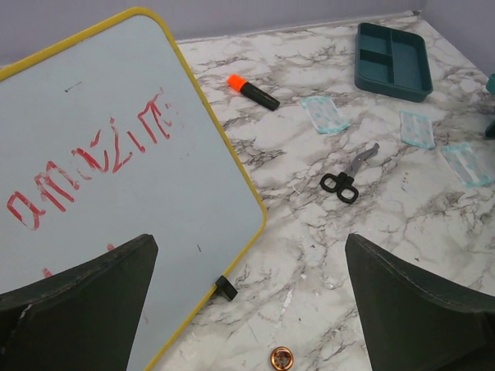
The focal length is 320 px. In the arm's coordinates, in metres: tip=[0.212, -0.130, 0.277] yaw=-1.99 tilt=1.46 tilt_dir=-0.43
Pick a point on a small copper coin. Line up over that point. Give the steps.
Small copper coin: at (281, 359)
Going straight down, the gripper lands at: (230, 343)
Gap right in the picture ≈ 0.059 m
Gap up in the picture ≈ -0.016 m
Picture right, in the arm's axes = (cos(yaw), sin(yaw)) = (cos(-1.99), sin(-1.99)) = (-0.407, -0.913)
Picture up, in the arm's axes = (-sin(yaw), cos(yaw)) = (0.913, -0.407)
Move = gap right × picture right + gap up × picture up = 0.059 × (-0.407, -0.913) + (-0.016) × (0.913, -0.407) = (-0.039, -0.047) m
New position = tip + move = (0.212, -0.130) + (-0.039, -0.047) = (0.173, -0.177) m
Length of the move = √((-0.039)² + (-0.047)²) = 0.061 m
Lined up before the move (within 0.02 m)? 0.061 ≥ 0.02, so no
